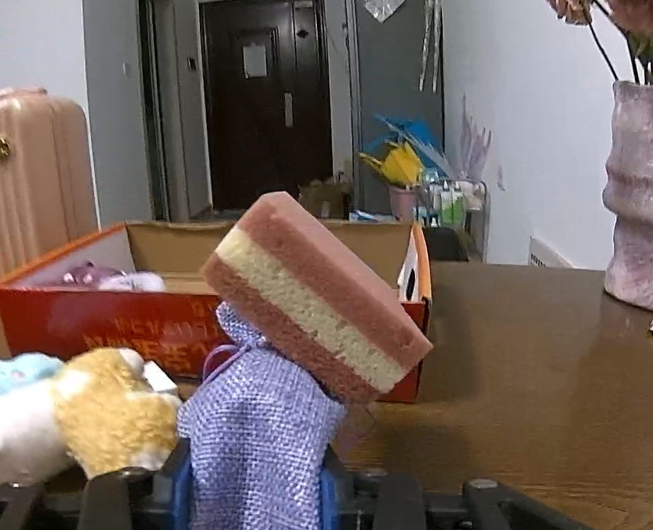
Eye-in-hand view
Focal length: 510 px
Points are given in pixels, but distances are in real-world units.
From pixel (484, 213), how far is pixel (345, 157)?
approx. 295.1 cm
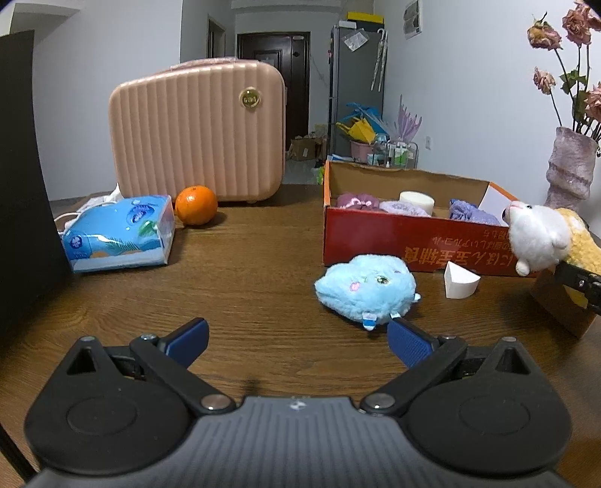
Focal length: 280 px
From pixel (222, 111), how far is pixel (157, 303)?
approx. 29.1 cm
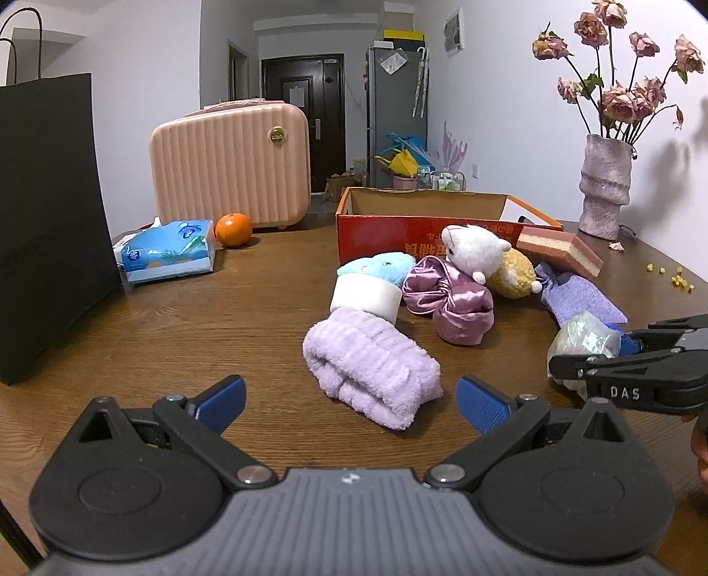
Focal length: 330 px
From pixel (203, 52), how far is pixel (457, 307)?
approx. 306.9 cm
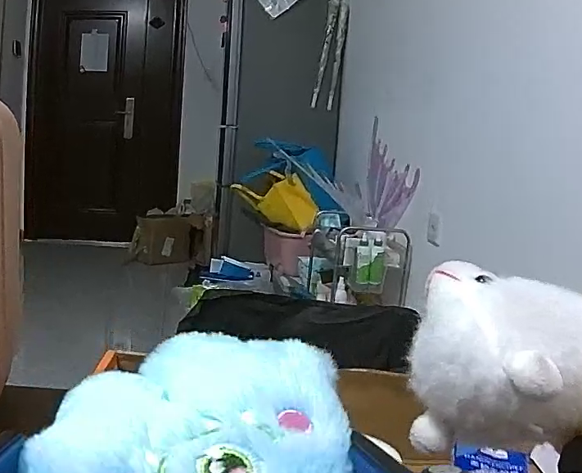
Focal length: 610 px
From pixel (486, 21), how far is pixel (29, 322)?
approx. 240.0 cm
